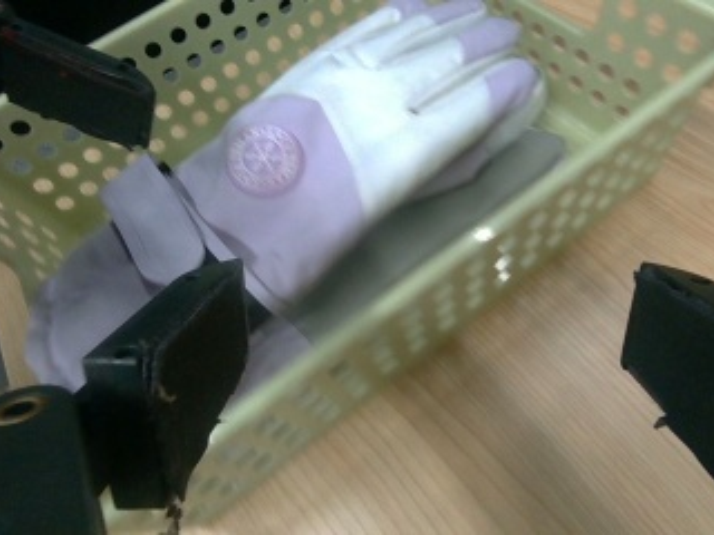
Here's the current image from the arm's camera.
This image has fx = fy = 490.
Tell me if the round logo would slide into a 7.1 centimetres opening without touching the sides. Answer in JSON.
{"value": true}

In this picture, how far from the camera is the glove at pixel (409,99)? In centimeters, please. Answer in JSON.
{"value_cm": 19.4}

Compute the depth of the round logo in camera coordinates. In centimeters, please. Answer in JSON.
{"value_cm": 19.1}

